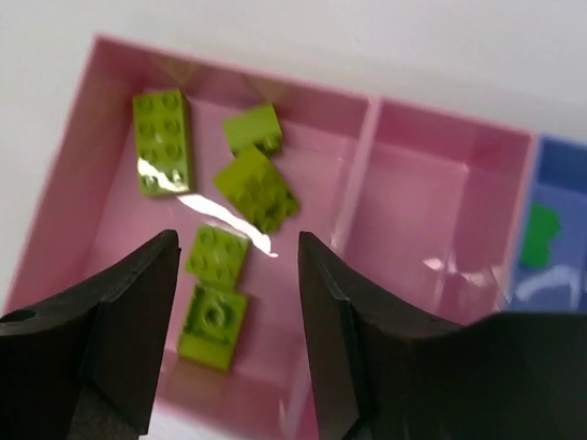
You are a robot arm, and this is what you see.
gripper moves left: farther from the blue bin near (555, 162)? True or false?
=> True
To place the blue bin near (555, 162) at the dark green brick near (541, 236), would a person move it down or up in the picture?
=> down
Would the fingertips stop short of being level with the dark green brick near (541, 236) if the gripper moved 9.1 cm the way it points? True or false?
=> False
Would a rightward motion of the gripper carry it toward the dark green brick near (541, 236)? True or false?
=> True
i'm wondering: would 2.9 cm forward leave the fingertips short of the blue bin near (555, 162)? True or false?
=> True
